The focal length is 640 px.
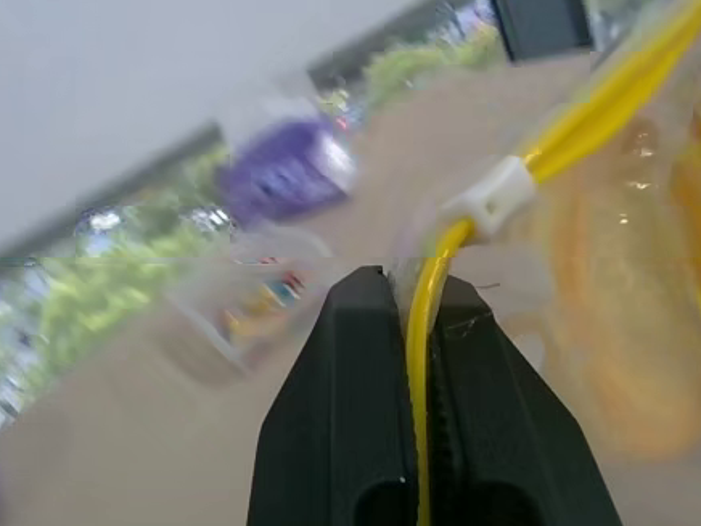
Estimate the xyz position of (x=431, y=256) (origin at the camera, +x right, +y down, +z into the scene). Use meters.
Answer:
(0.010, -0.001, 0.079)

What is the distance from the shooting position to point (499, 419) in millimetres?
65

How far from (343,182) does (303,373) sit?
0.461 m

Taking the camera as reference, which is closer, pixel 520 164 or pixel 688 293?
pixel 520 164

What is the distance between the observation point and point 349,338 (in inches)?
2.84

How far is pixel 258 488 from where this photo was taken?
0.062 meters

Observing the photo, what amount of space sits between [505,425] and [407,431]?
10 mm

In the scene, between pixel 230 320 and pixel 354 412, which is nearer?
pixel 354 412

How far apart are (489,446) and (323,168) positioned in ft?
1.562

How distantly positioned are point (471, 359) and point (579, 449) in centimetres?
1.4

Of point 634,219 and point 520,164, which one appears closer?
point 520,164

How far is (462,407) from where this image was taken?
0.213ft

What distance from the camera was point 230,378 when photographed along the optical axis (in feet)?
1.298

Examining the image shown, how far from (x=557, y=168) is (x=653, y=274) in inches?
2.71

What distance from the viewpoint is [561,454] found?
0.063 meters

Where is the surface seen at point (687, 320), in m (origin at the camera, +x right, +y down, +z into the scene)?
(0.077, 0.013, 0.148)

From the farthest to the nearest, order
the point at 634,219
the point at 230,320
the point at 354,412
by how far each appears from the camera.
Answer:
the point at 230,320 → the point at 634,219 → the point at 354,412

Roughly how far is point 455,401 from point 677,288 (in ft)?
0.332

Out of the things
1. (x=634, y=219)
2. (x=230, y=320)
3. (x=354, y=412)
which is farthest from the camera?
(x=230, y=320)

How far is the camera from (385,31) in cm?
85.4

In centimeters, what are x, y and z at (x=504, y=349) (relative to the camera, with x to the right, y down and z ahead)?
(1.7, 1.0, 7.1)

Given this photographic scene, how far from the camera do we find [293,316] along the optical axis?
0.416 meters

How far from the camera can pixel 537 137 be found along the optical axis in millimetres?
88
